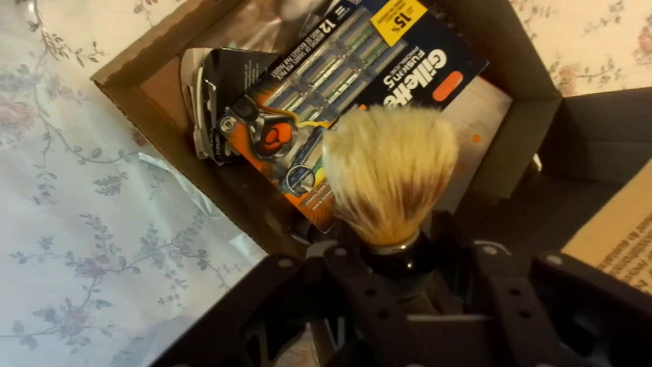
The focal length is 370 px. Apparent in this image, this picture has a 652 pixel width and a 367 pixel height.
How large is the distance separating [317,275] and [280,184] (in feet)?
0.64

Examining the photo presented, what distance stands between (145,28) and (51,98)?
9.9 centimetres

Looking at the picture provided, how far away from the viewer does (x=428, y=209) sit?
0.14 metres

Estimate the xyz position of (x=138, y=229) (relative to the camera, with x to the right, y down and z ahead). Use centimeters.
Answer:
(-18.4, 4.2, 36.2)

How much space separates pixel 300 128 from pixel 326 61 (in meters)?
0.06

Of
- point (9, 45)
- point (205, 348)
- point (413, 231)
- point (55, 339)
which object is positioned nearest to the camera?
point (205, 348)

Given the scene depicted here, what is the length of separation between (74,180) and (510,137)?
41.4 centimetres

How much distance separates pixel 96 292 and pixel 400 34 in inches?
14.75

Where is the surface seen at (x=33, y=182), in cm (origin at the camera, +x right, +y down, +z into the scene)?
(-25.8, -0.4, 32.8)

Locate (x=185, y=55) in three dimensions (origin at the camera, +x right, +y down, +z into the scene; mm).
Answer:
(-125, -115, 327)

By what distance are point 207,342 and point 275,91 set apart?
0.859ft

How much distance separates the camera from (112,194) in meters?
0.35

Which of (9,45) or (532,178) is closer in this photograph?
(9,45)

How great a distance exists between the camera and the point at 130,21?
325mm

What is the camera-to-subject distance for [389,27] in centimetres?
32.3

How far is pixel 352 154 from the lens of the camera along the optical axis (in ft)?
0.44

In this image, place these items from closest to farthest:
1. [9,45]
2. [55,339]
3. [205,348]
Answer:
[205,348]
[9,45]
[55,339]

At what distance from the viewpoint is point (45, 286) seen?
351mm

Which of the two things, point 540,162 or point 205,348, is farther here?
point 540,162

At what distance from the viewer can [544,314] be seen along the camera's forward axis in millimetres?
89

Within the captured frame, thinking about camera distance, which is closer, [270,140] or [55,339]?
[270,140]

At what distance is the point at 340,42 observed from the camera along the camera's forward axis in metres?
0.32

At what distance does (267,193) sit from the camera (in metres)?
0.37
